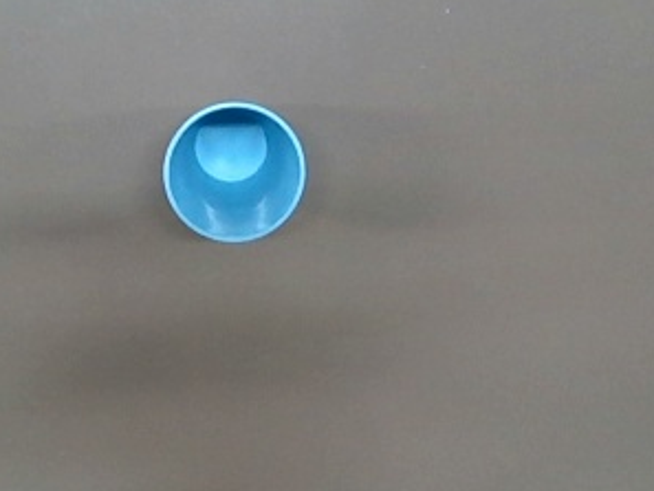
Input: How far does the surface at (291, 434) lie from the point of view of this shot (cm)?
Output: 64.0
Input: What is the depth value of the surface at (481, 170) (cm)?
Output: 60.0
Input: How far away from the viewer does the surface at (241, 249) sit (cm)?
Output: 59.3
Input: What's the depth of the surface at (353, 333) in this frame (cm)?
Output: 62.3
Input: Camera-to-surface at (331, 188) range (cm)?
Output: 58.9
Input: How far from the camera would you say the surface at (20, 452) is (cm)?
Output: 61.4
Input: Range to the surface at (179, 221) (cm)?
Output: 58.2
